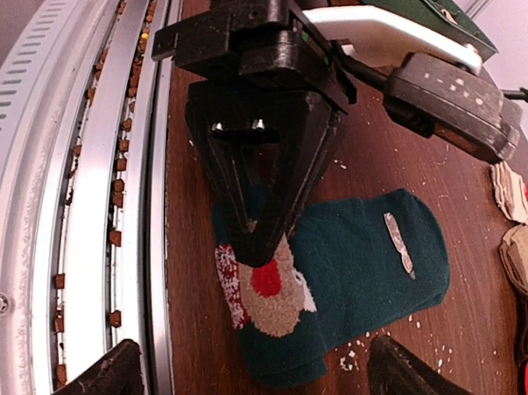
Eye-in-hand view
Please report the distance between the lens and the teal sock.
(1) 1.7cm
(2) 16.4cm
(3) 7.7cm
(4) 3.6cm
(2) 16.4cm
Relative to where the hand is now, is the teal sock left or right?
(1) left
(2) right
(2) right
